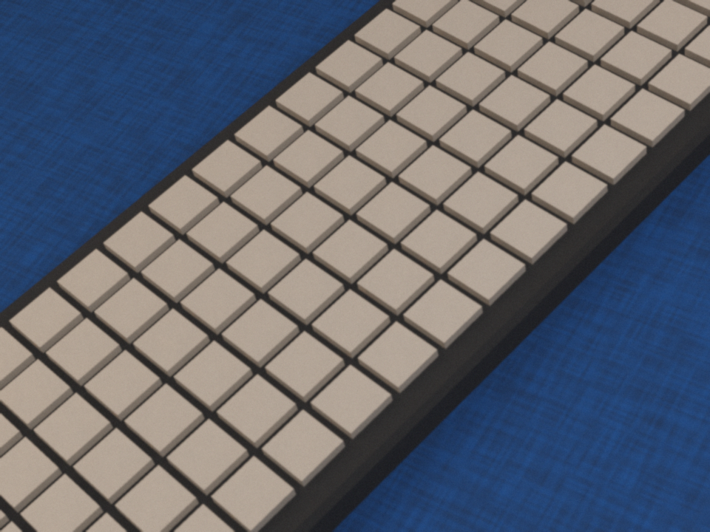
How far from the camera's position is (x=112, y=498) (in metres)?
0.384

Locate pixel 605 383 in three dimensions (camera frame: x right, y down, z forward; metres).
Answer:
(0.071, 0.033, 0.398)

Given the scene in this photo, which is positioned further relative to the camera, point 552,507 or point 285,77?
point 285,77

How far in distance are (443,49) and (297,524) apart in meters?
0.177

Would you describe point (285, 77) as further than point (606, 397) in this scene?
Yes

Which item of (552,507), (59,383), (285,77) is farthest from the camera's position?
(285,77)

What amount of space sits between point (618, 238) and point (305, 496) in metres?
0.125

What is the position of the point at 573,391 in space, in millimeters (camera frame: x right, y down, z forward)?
(62, 36, 398)

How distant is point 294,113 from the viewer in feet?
1.519

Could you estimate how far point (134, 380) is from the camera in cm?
40.5

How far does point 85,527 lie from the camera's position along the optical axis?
1.250 ft

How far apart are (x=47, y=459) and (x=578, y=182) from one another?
17.6 centimetres

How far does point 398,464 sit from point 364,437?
0.014 metres

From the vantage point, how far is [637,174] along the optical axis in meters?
0.425

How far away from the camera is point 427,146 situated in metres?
0.447

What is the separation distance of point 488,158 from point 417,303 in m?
0.061

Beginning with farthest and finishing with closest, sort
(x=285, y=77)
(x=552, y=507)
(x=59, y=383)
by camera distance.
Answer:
(x=285, y=77), (x=59, y=383), (x=552, y=507)

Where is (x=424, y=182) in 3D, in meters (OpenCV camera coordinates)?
(0.022, -0.026, 0.434)

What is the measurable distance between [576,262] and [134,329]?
132mm

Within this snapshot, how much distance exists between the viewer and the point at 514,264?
0.408 meters

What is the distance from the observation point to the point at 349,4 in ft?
1.694

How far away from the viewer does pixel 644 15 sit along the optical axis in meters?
0.467
